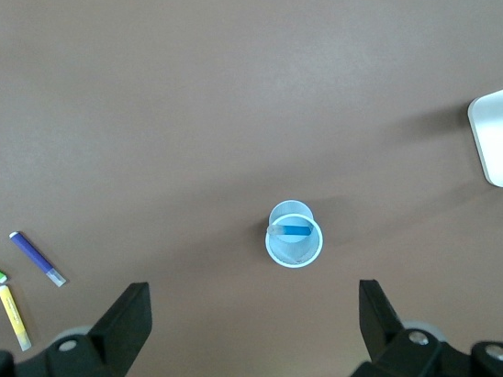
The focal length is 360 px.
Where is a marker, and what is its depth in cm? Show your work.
Pixel: (17, 238)
Edges: (13, 233), (63, 283)
Span in pixels = √((63 − 13)² + (283 − 233)²) = 71 px
Actual span ≈ 13.1 cm
Distance = focal length × actual span ÷ span in pixels = 360 × 13.1 ÷ 71 = 66.4 cm
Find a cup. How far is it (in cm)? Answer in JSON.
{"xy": [291, 250], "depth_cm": 62.3}
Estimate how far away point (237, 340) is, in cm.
68.9
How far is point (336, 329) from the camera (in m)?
0.69
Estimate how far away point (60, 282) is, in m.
0.67
